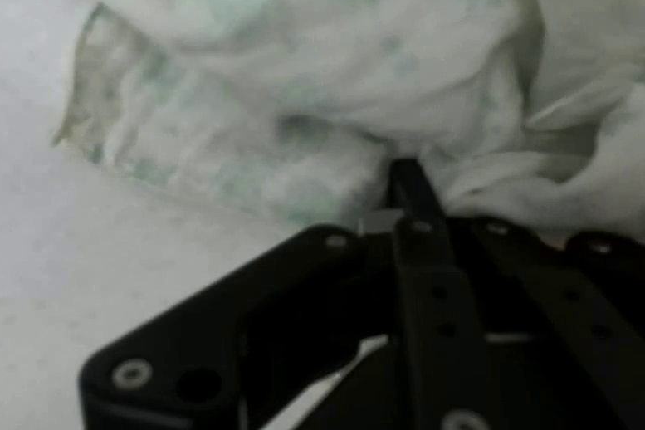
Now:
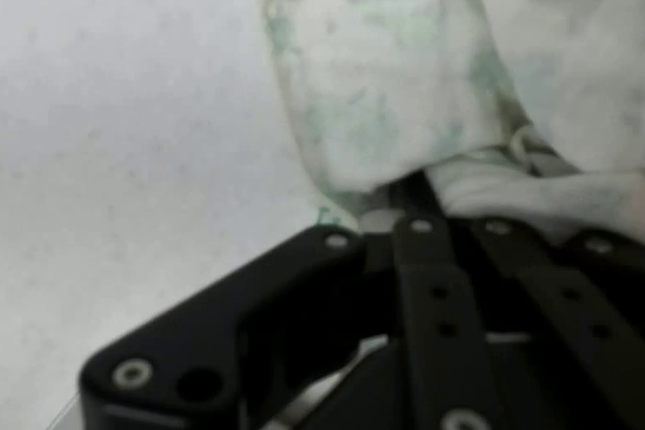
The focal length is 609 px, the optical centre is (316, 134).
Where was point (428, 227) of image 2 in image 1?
on the gripper
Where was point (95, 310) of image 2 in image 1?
out of view
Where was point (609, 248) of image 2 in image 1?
on the gripper
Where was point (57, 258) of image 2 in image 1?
out of view
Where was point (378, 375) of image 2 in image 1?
on the gripper
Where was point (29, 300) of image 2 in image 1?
out of view
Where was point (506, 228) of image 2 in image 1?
on the gripper
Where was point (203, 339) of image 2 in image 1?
on the gripper
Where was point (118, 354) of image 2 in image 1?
on the gripper
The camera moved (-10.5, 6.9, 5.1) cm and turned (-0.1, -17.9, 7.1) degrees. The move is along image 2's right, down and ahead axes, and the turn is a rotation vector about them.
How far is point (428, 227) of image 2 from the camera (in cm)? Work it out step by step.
Match in image 1: it moves with the camera, so can't triangulate
Estimated depth ≈ 12.8 cm
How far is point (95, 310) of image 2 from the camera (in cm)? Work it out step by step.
Match in image 1: out of view, so can't triangulate
Estimated depth ≈ 22.7 cm
